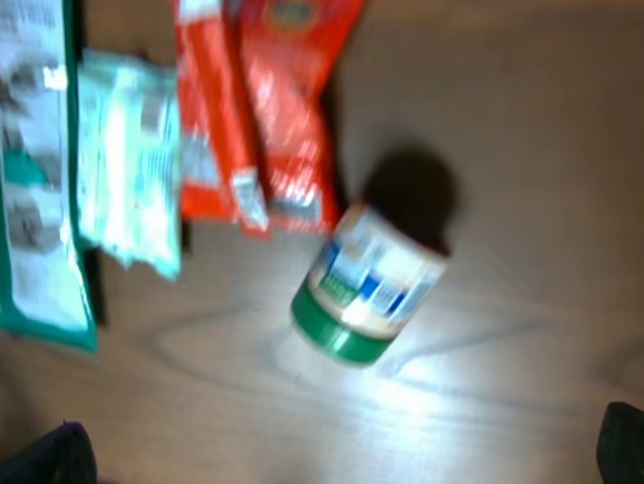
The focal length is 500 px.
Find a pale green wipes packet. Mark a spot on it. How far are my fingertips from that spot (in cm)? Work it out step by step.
Where the fingertips would meet: pixel (332, 457), depth ≈ 9.5 cm
Pale green wipes packet: pixel (130, 113), depth ≈ 31.0 cm
Ahead = object depth - fingertip depth = 31.0 - 9.5 = 21.5 cm
Right of the fingertips ≈ -12.6 cm
Down from the fingertips ≈ -13.4 cm
Total distance = √(ahead² + right² + down²) = √(21.5² + (-12.6)² + (-13.4)²) = 28.3 cm
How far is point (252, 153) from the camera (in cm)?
28.0
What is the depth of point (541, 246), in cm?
30.9
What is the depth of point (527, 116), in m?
0.287
